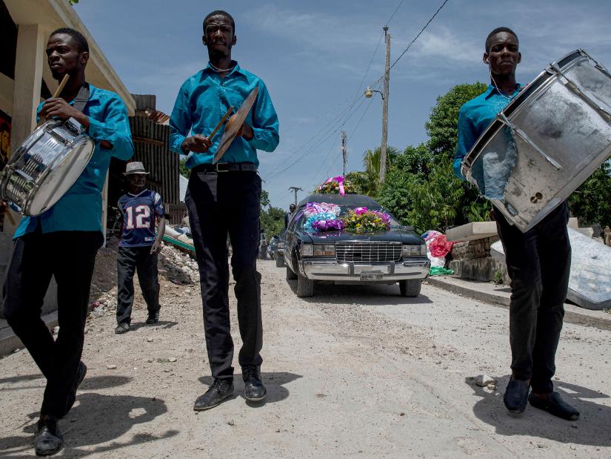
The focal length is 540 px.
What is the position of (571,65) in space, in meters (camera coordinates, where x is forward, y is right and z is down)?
(2.55, 1.27, -0.78)

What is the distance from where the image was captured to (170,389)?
3330 mm

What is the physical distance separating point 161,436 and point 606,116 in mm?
2555

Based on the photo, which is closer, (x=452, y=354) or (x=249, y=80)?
(x=249, y=80)

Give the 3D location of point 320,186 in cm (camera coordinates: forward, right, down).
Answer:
(1178, 32, -94)

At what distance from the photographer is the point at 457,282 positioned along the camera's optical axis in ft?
36.2

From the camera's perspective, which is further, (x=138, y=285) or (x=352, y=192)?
(x=352, y=192)

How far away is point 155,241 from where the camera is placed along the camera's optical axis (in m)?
6.35

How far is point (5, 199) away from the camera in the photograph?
2497mm

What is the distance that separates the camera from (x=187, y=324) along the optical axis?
6.23 meters

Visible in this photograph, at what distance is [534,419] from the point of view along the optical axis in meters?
2.79

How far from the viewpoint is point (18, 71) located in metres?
8.00

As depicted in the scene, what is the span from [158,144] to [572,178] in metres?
14.8

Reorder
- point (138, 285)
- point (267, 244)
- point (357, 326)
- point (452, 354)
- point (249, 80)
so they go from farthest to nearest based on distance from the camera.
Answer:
point (267, 244), point (138, 285), point (357, 326), point (452, 354), point (249, 80)

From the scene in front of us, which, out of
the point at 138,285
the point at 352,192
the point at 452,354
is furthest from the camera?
the point at 352,192

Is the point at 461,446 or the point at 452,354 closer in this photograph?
the point at 461,446

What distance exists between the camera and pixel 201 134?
311cm

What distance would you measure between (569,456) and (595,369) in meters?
1.94

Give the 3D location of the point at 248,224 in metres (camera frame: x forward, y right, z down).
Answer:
(3.09, -0.33, -0.03)

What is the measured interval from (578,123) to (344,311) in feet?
16.3

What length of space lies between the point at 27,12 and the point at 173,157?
9015mm

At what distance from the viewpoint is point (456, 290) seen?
1009cm

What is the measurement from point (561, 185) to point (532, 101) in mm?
415
